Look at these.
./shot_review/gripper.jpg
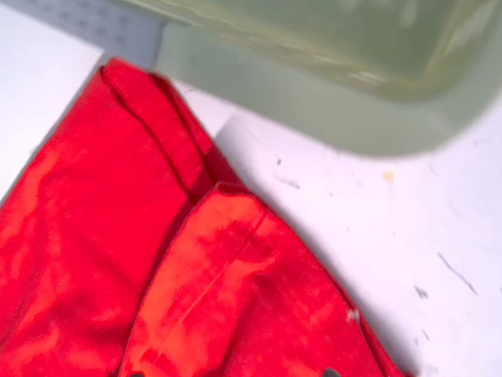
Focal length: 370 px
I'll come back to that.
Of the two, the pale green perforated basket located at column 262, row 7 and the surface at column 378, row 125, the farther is the pale green perforated basket located at column 262, row 7.
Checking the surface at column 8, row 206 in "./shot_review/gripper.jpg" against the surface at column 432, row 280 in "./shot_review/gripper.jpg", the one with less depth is the surface at column 432, row 280 in "./shot_review/gripper.jpg".
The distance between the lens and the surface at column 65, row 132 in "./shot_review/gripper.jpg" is 208 mm.
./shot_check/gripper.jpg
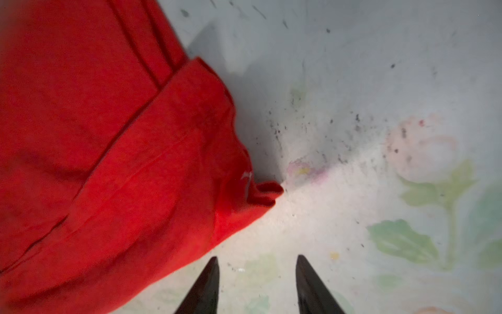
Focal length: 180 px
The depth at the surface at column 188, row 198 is 132 mm.
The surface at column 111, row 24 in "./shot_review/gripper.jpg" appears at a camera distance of 87 mm.
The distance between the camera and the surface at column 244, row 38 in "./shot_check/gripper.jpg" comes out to 99 mm.
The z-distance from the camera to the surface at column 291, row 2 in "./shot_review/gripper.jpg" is 147 mm.
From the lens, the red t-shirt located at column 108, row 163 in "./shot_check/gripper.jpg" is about 128 mm away.
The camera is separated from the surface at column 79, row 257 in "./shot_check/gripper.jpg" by 162 mm.
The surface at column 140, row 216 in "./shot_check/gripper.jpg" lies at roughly 143 mm from the camera.
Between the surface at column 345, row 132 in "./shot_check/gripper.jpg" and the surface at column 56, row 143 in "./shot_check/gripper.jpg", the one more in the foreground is the surface at column 345, row 132 in "./shot_check/gripper.jpg".
